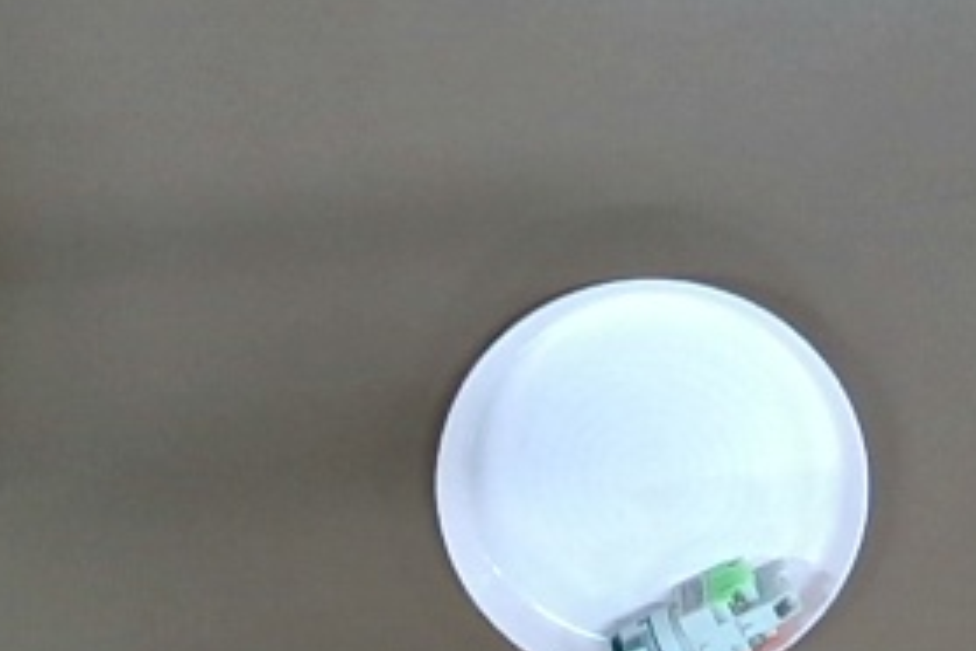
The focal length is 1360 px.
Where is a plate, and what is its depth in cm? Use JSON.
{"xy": [652, 435], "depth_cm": 58.8}
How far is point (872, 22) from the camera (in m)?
0.559
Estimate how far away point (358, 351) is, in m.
0.591
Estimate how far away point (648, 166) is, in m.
0.572
